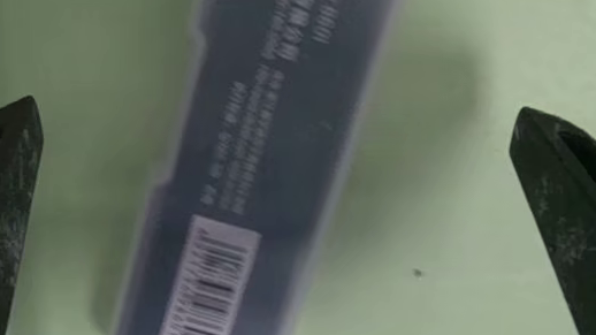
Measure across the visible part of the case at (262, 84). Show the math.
Real size ≈ 3.2 cm
Edge pixels: (196, 64), (356, 114)
Apparent size = √((356 − 196)² + (114 − 64)²) = 168 px
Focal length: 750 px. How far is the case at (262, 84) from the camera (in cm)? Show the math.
Distance = focal length × real size / apparent size = 750 × 3.2 / 168 = 14.3 cm
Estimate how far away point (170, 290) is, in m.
0.151
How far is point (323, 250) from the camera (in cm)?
15.5
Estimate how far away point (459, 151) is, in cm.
14.7
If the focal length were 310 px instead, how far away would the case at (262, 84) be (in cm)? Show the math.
Distance = focal length × real size / apparent size = 310 × 3.2 / 168 = 5.9 cm
